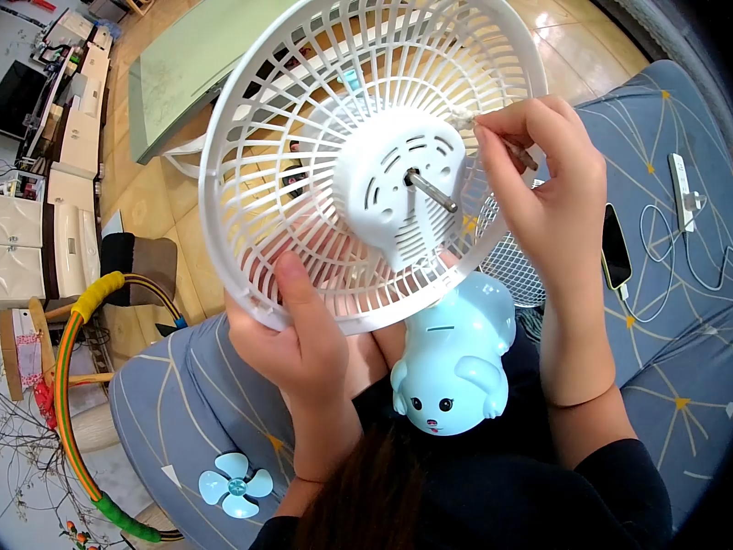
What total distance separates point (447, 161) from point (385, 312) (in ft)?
0.395

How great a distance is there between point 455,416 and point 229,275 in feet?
0.763

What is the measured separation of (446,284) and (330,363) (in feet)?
0.405

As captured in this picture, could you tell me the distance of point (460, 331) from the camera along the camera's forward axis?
263mm

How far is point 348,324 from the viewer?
0.205 m

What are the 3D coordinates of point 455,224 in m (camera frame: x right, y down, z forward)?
(0.070, -0.038, 0.209)

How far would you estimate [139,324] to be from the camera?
1.043m

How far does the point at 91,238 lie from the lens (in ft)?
3.088

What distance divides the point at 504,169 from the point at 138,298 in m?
1.099

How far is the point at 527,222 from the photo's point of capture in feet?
0.433

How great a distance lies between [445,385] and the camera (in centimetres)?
23.2

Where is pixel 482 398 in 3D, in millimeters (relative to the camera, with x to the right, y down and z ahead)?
(113, 115, 232)

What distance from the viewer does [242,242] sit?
4.94 inches

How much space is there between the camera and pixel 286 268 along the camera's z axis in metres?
0.151

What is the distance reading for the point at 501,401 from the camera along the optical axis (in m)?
0.237

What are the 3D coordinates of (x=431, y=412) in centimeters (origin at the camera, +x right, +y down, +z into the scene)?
(6.4, 12.8, 23.8)
